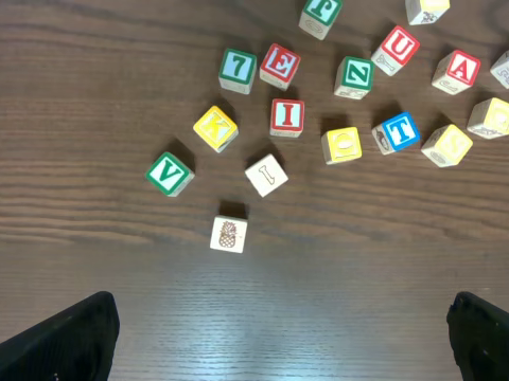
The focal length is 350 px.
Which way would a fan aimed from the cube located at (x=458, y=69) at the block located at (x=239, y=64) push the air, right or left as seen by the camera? left
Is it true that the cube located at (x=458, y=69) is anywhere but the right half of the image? no
